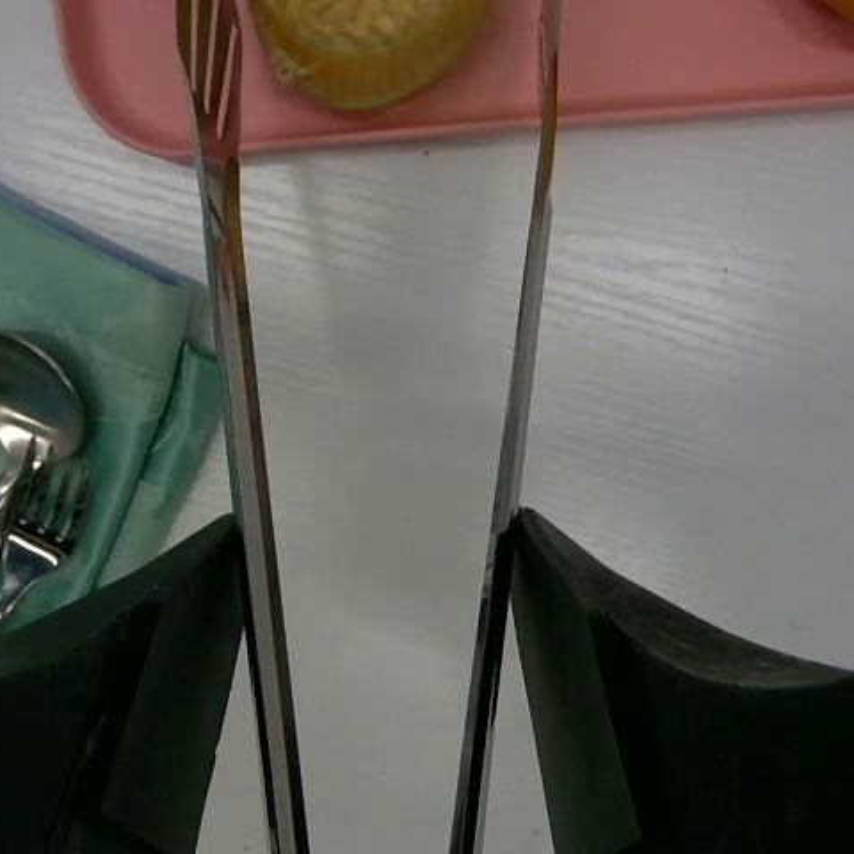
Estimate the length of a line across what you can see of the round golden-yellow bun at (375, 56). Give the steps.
Actual size ≈ 5.3 cm
Opposite edges: (267, 56), (459, 56)
Size in pixels = 459 - 267 = 192 px
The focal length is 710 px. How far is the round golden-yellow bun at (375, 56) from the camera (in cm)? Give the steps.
Depth = focal length · actual size / size in pixels = 710 · 5.3 / 192 = 19.6 cm
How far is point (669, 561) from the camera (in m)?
0.248
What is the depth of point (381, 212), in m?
0.227
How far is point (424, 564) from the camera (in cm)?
25.2
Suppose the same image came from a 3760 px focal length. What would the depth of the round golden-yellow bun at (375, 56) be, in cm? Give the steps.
Depth = focal length · actual size / size in pixels = 3760 · 5.3 / 192 = 103.8 cm
